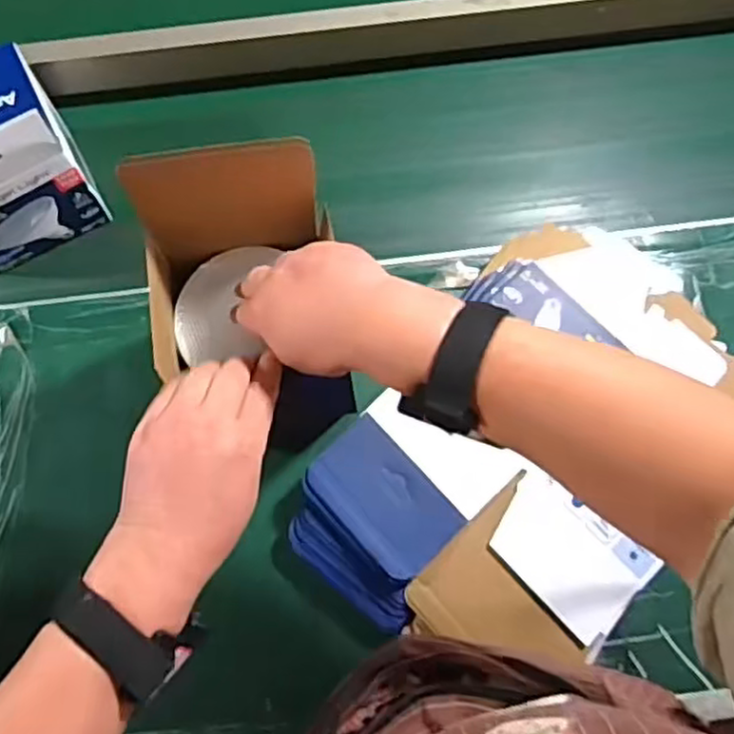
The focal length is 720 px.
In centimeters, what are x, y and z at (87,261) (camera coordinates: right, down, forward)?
(-28.6, -10.8, 71.0)

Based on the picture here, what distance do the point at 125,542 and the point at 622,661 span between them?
1.435 ft

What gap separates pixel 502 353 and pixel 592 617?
0.35 m

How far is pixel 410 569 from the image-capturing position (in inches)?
22.92

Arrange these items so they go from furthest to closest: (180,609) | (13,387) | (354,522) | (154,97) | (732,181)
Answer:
(732,181), (154,97), (13,387), (354,522), (180,609)

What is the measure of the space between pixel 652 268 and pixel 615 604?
0.29 m

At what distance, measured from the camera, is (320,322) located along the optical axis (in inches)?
15.73

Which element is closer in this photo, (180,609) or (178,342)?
(180,609)

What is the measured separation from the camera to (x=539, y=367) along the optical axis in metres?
0.36

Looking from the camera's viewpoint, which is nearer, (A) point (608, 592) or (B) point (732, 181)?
(A) point (608, 592)

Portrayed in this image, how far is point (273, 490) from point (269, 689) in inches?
6.12

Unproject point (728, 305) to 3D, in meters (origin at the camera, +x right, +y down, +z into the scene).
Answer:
(0.347, -0.061, 0.715)

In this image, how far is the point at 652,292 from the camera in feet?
2.17

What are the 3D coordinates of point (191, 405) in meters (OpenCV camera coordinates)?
(-0.102, 0.022, 0.413)

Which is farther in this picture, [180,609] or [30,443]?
[30,443]

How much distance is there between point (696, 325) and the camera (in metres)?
0.65

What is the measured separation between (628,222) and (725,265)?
0.10 m

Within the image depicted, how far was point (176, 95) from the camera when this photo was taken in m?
0.73

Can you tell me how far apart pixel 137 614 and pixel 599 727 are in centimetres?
22.4

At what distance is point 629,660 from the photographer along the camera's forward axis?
62.7 cm

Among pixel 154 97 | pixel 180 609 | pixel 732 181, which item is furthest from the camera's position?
pixel 732 181

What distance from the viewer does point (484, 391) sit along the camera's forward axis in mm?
365

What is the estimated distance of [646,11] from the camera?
2.346 ft
